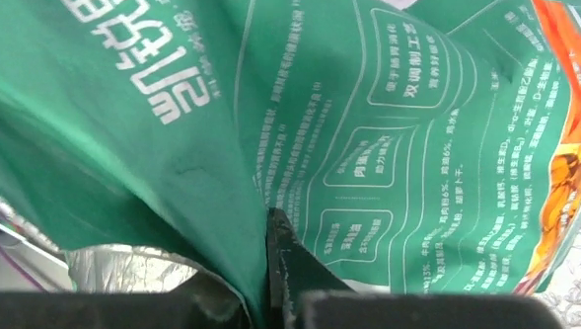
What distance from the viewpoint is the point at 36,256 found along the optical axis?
0.523m

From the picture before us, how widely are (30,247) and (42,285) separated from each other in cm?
5.1

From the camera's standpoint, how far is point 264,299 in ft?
0.243

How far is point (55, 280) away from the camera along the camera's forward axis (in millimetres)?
523

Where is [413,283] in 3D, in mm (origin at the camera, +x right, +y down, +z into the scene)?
(51, 49, 179)

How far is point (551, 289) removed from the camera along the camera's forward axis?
0.373m

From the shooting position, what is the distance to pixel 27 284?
53.7 cm

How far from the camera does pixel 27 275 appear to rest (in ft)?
1.743

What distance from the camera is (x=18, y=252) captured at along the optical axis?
529 millimetres

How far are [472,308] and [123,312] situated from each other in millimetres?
28

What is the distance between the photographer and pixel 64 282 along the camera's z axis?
1.706 feet

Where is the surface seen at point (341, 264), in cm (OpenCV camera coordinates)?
(2.0, 4.0, 17.2)

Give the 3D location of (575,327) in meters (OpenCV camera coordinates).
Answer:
(0.245, 0.140, 0.376)

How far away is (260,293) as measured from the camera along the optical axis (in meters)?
0.082
